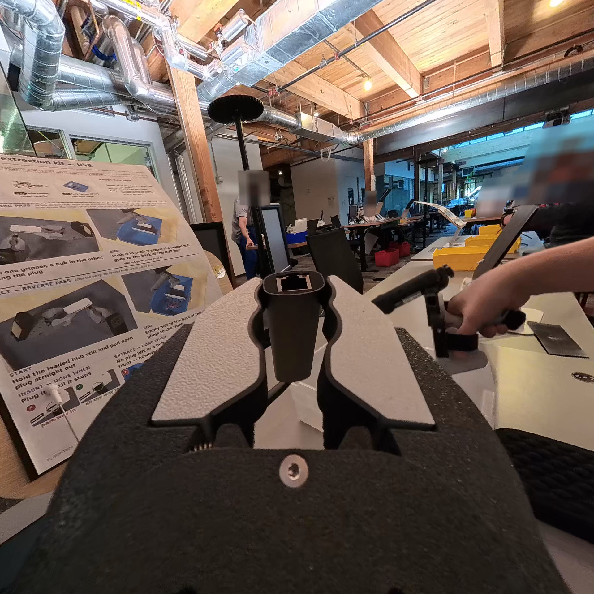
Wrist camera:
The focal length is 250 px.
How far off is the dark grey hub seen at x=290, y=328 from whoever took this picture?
0.13 metres.
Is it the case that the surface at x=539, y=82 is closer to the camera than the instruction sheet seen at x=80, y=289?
No.
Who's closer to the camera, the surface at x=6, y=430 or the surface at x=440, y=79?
The surface at x=6, y=430.
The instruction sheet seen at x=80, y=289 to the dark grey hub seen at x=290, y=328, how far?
0.33 metres.
